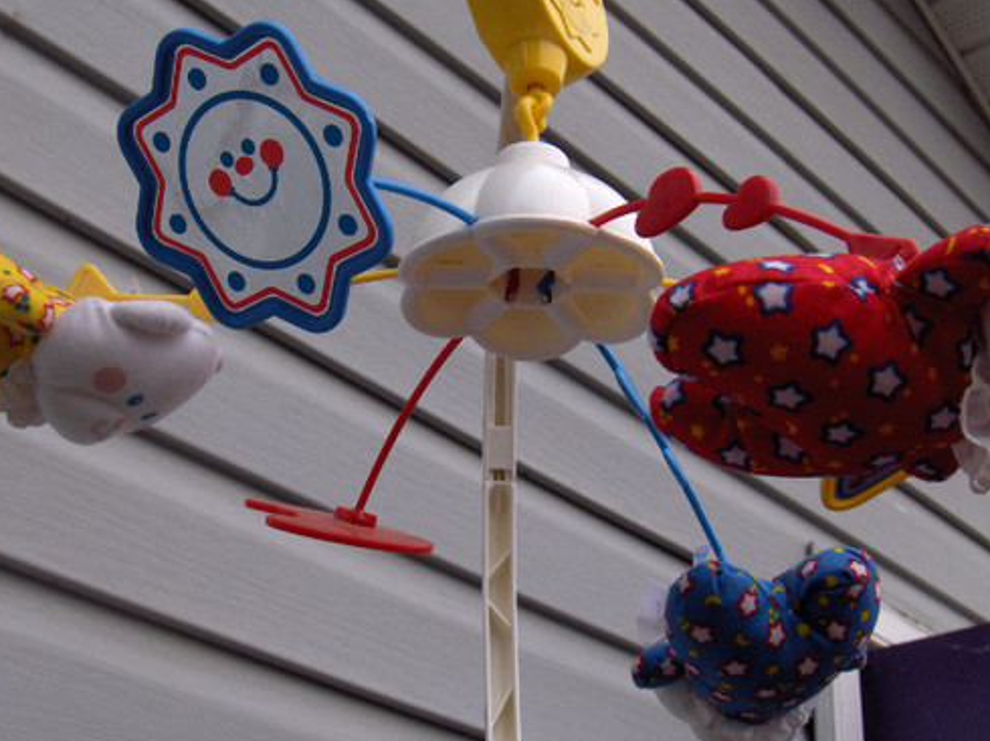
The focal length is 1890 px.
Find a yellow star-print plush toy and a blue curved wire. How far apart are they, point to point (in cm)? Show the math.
Yellow star-print plush toy: pixel (41, 338), depth ≈ 76.4 cm
Blue curved wire: pixel (663, 447), depth ≈ 86.6 cm
Offset in the image plane ≈ 27.1 cm
Depth offset = 86.6 − 76.4 = 10.2 cm
Total distance = √(offset in the image plane² + depth offset²) = √(27.1² + 10.2²) = 29.0 cm
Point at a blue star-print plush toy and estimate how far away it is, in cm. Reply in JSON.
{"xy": [762, 634], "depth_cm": 84.8}
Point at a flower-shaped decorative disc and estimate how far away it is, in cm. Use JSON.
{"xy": [257, 176], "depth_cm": 71.1}
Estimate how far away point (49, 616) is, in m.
1.006
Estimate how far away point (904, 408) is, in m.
0.691
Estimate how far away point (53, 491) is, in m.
1.030
